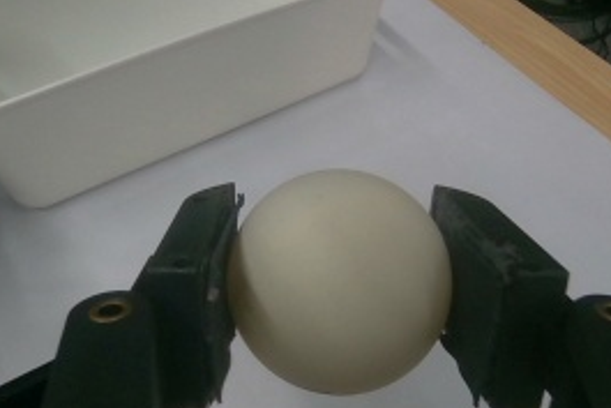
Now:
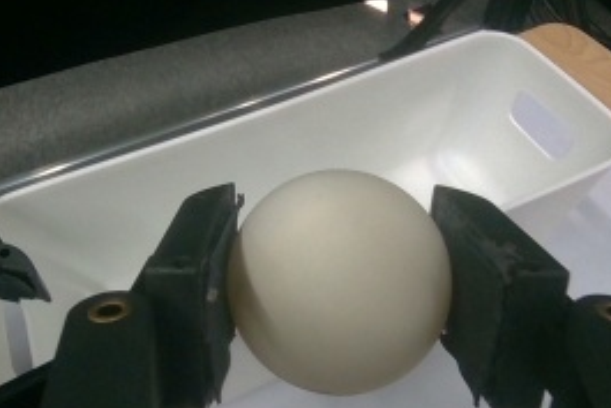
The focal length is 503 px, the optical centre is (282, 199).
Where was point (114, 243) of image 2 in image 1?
[29, 66]
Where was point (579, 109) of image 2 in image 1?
out of view
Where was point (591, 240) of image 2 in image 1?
[406, 69]
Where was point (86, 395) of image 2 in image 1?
on the gripper
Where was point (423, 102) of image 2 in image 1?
out of view
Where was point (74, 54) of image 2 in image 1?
hidden
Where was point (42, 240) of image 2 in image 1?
out of view
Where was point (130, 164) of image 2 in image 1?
out of view
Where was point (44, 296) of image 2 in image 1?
out of view
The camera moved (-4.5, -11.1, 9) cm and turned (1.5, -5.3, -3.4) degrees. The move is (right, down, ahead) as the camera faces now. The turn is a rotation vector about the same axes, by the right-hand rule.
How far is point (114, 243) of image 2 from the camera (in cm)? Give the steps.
Match in image 1: (29, 66)
Lens distortion: small
With the camera's turn undone = (29, 66) rotated by (-1.5, 5.3, 3.4) degrees = (94, 72)
Disparity in y = 72 − 243 = -171 px
Pixels from centre = 72 − 199 = -127 px
Depth = (focal length × move down − pixels from centre × move ahead) ÷ disparity = (503 × (-11.1) − (-127) × 9) ÷ (-171) = (-5583.3 − (-1143)) ÷ (-171) = -4440.3 ÷ (-171) = 26.0 cm
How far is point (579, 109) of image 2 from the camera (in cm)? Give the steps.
Match in image 1: out of view, so can't triangulate
Estimated depth ≈ 24.0 cm
